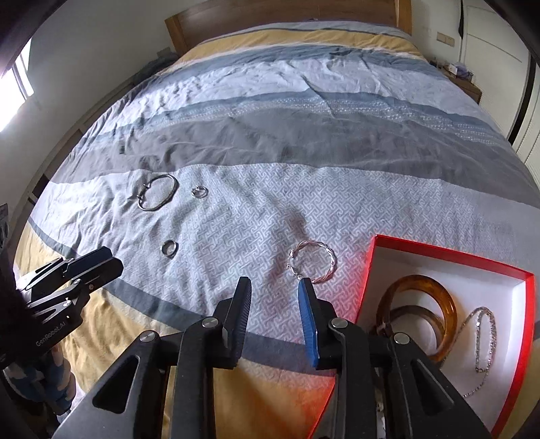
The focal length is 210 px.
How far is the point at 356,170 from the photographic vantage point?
0.698ft

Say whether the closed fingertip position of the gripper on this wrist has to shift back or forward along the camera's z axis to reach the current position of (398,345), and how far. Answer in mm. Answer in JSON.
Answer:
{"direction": "back", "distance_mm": 68}

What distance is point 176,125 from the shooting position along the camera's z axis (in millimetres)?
371

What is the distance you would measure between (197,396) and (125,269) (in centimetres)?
23.5

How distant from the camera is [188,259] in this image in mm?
199

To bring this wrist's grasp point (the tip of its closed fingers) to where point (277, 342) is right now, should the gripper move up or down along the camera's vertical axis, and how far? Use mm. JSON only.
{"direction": "down", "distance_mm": 51}

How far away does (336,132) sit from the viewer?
10.05 inches

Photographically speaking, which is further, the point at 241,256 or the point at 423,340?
the point at 241,256

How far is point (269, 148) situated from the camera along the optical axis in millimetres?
260

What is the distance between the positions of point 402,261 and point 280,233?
0.11m

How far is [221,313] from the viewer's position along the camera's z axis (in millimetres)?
86

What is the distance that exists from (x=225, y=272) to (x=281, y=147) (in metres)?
0.17

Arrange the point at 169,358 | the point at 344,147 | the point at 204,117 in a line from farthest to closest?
1. the point at 204,117
2. the point at 344,147
3. the point at 169,358

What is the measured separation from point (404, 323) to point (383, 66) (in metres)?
0.74

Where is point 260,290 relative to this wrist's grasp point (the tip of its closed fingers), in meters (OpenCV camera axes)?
(-0.013, 0.013, 0.038)

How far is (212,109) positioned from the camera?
38.4 cm

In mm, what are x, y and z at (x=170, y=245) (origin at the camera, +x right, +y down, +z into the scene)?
(-118, 18, 215)

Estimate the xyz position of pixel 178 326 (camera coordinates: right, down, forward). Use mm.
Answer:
(-91, 91, 166)

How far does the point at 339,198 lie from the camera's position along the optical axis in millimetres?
197

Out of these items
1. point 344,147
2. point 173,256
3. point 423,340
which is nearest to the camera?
point 423,340

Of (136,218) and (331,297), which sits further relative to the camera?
(136,218)

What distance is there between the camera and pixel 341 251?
0.571 feet

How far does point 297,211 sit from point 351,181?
2.66 inches

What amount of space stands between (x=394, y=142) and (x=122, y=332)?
41.3 cm

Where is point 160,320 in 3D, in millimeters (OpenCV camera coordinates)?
(-115, 91, 172)

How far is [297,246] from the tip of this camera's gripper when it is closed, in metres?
0.06
